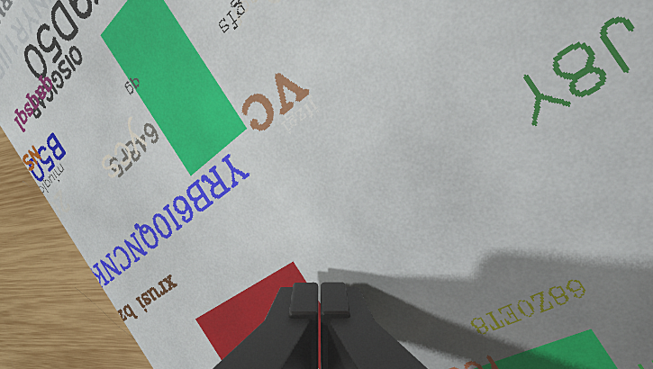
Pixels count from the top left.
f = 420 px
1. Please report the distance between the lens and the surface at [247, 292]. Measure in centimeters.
13.4 centimeters.
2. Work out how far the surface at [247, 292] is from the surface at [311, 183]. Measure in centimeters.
4.4 centimeters.
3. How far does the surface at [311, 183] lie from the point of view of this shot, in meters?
0.116 meters.
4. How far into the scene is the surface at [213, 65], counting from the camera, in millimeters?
120 millimeters.
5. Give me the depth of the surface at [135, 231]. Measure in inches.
5.8 inches.
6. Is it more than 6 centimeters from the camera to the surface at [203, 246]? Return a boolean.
True
